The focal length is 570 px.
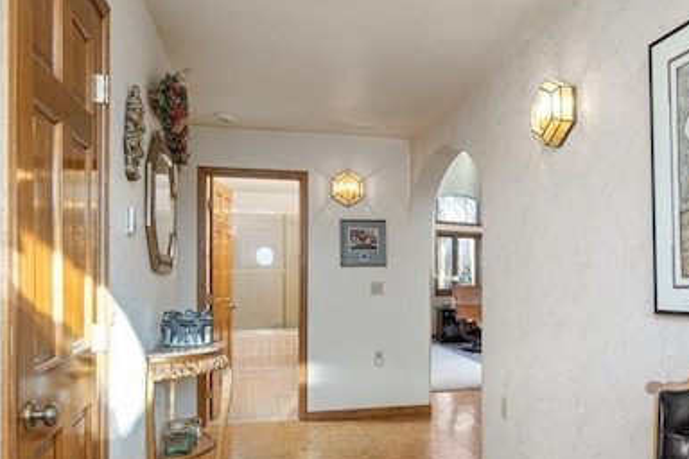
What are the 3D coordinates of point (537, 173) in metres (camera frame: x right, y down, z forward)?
(0.97, -0.28, 2.80)

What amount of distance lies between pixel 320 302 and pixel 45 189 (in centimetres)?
361

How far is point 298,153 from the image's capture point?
5.01m

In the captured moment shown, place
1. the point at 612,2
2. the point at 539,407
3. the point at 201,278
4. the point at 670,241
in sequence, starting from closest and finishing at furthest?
the point at 670,241 < the point at 612,2 < the point at 539,407 < the point at 201,278

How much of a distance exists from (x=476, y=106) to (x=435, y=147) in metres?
0.79

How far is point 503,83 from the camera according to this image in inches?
128

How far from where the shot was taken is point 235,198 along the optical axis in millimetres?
9122

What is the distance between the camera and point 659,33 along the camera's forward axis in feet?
6.41

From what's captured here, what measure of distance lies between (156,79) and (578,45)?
206 centimetres

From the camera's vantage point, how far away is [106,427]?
1.95m

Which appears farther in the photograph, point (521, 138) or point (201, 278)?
point (201, 278)

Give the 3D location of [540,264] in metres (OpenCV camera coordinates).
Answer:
(0.99, 0.18, 2.75)

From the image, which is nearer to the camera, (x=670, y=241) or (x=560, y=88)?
(x=670, y=241)

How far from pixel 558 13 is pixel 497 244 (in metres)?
1.28

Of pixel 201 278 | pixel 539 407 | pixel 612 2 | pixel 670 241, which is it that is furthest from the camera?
pixel 201 278

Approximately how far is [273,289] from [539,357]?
731 cm

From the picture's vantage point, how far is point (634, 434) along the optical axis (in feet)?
6.46

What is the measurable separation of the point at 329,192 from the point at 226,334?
1.69 metres

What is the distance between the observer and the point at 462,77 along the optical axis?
11.7 feet

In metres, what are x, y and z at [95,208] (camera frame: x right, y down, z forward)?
(-0.76, -0.06, 1.90)

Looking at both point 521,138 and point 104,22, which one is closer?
point 104,22

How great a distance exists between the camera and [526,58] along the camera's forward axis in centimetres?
297

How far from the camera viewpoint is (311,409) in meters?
4.86
